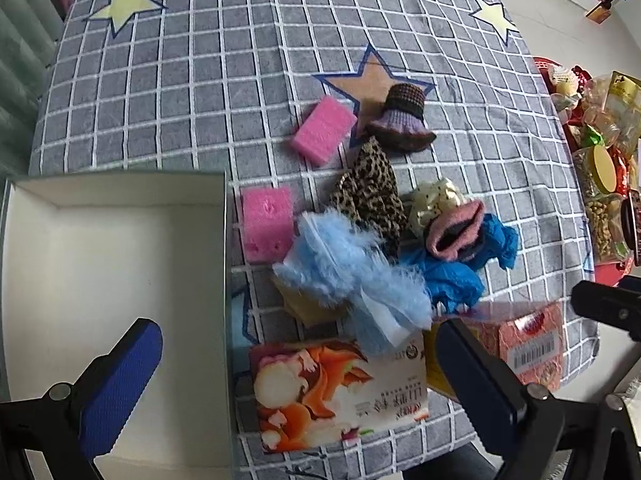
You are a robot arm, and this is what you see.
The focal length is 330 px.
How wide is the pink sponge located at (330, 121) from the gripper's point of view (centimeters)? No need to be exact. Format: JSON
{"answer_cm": 4}
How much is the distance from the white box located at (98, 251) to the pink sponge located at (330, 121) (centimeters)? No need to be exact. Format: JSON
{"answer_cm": 27}
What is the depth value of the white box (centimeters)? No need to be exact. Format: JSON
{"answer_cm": 28}
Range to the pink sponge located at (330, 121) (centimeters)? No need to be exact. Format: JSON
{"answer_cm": 32}
